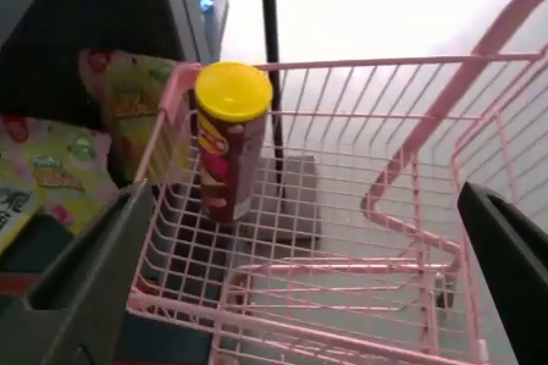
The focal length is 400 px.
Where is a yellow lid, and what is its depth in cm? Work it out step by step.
Location: (232, 84)
Opposite edges: (195, 91), (271, 91)
Size in pixels = 271 - 195 = 76 px
Physical size ≈ 6.8 cm
Depth = focal length · physical size / size in pixels = 400 · 6.8 / 76 = 35.8 cm
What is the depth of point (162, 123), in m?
0.491
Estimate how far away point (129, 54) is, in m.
0.560
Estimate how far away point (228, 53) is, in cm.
164.7
